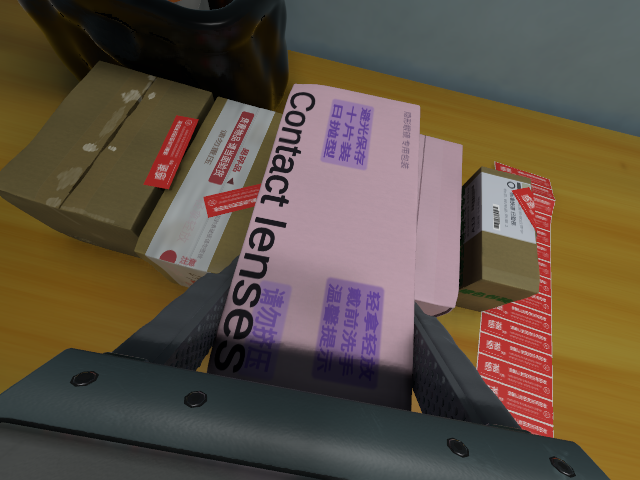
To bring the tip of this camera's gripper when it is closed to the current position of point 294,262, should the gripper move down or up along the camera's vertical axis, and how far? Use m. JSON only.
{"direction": "up", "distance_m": 0.019}

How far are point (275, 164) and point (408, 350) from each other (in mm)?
125

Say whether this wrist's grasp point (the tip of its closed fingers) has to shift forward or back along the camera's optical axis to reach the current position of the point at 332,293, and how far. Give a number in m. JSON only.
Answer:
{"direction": "back", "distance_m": 0.058}

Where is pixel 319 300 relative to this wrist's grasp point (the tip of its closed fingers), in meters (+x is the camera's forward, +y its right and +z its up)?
(-0.060, 0.000, 0.001)

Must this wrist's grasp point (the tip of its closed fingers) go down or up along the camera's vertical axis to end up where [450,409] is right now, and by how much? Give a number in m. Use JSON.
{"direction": "down", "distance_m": 0.028}

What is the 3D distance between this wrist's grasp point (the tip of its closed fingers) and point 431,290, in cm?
12.6

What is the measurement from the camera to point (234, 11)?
28.1 centimetres

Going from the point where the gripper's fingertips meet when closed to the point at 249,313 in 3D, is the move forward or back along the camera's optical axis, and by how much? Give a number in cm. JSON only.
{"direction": "back", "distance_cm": 6.6}

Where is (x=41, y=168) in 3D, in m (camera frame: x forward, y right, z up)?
(0.266, -0.250, 0.064)

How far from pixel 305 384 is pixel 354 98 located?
0.18 metres

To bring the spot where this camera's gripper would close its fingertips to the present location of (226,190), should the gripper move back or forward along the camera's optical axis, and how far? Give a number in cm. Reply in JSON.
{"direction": "forward", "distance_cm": 7.7}

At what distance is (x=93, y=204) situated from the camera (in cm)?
25.8

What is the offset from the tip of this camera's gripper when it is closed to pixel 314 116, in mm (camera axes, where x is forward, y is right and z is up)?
(-10, -4, 113)

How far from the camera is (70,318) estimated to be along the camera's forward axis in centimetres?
31.3

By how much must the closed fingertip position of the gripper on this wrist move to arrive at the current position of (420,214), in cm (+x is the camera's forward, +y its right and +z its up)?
(10.2, 10.4, 5.7)

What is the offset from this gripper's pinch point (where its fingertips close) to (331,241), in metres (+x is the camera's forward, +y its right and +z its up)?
(-0.046, 0.006, 0.030)

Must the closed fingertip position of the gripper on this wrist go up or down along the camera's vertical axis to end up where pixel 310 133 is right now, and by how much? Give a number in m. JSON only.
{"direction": "up", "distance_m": 0.099}

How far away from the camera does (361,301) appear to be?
148mm

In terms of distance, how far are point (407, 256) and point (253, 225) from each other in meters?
0.09

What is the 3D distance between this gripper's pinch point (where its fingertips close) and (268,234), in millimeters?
65
